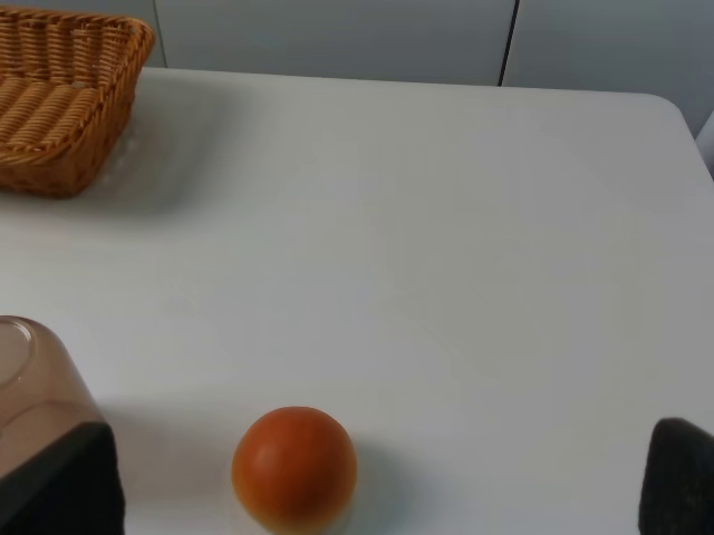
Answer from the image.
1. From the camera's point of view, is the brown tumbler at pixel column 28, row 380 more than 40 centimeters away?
no
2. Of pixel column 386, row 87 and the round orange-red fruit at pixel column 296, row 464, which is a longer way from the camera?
Pixel column 386, row 87 is further away.
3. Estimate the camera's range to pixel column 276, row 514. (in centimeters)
Its depth is about 33.0 centimeters.
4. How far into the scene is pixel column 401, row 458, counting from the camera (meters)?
0.398 meters.
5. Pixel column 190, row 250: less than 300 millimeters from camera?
no
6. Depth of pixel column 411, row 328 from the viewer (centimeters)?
Somewhere near 46.2 centimeters.
